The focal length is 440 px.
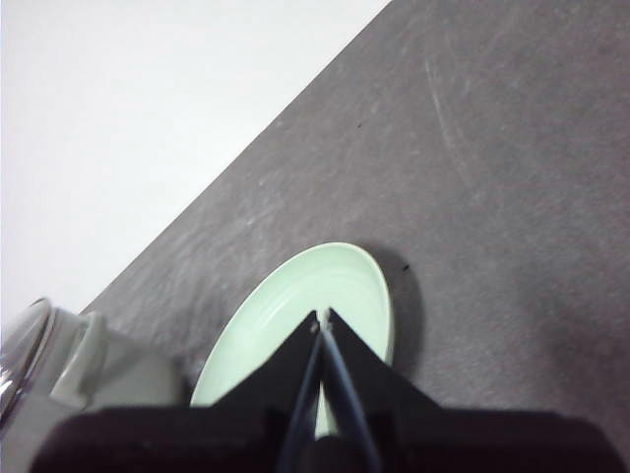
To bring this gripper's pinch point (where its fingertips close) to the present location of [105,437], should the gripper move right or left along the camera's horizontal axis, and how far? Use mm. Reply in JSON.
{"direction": "left", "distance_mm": 25}

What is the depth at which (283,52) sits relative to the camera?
0.726m

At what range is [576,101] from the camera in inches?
10.99

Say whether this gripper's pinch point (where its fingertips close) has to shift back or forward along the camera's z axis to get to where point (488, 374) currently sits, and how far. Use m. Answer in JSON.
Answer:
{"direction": "forward", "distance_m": 0.084}

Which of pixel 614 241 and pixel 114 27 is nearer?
pixel 614 241

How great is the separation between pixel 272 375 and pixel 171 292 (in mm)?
592

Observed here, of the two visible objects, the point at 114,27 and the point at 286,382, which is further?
the point at 114,27

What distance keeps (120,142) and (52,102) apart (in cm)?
12.0

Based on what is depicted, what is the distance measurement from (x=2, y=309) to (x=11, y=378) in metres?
0.892

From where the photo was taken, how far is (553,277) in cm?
22.2

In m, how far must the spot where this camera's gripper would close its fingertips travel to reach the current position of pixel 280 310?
0.248

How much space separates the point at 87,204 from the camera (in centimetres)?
86.8

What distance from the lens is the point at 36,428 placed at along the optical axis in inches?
11.28

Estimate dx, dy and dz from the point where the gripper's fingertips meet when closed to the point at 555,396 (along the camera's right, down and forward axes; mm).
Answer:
(99, 43, 56)

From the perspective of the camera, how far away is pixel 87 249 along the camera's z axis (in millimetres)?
931

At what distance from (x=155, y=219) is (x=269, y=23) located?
0.442m

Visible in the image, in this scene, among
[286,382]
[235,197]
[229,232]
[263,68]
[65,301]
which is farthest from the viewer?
[65,301]

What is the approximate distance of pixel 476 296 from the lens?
0.249 m

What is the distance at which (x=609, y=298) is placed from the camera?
0.646 feet

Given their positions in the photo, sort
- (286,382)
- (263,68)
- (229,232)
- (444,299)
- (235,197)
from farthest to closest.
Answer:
(263,68), (235,197), (229,232), (444,299), (286,382)

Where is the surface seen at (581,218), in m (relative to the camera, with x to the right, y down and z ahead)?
(0.133, -0.009, 0.230)

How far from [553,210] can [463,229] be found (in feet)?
0.184

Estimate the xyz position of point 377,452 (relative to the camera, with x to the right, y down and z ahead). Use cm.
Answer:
(0.8, 3.3, 6.7)

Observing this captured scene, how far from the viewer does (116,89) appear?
0.747m

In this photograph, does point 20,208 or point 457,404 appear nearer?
point 457,404

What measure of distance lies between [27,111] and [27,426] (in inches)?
26.23

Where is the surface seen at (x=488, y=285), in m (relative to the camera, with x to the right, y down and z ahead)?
(0.092, 0.028, 0.248)
